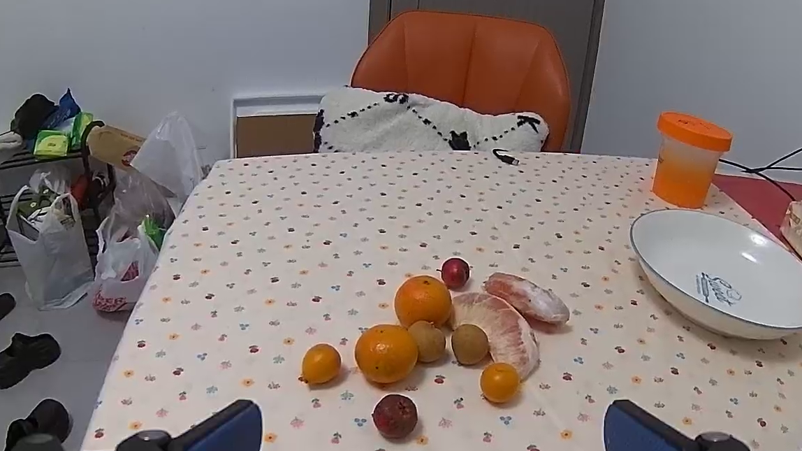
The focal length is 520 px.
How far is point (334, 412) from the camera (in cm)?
30.5
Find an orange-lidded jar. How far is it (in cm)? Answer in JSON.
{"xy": [694, 143], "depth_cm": 56.6}
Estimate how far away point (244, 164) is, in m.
0.620
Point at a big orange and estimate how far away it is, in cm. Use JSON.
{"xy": [423, 298], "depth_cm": 36.1}
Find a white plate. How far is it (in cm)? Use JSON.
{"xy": [722, 273], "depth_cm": 47.1}
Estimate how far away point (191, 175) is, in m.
1.522
